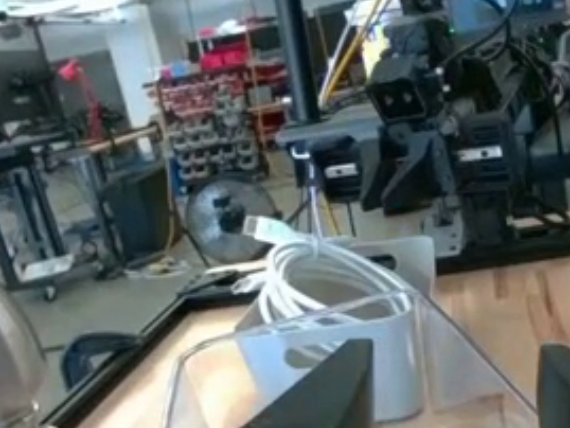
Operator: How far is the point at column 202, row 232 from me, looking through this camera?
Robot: 3.44 m
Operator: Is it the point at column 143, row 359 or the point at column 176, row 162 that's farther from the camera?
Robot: the point at column 176, row 162
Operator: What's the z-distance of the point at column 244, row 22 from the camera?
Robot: 4.25 m
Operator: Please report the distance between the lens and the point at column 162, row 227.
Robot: 4.04 m
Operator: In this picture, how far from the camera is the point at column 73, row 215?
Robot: 4.16 m
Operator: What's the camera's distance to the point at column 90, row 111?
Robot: 4.19 m
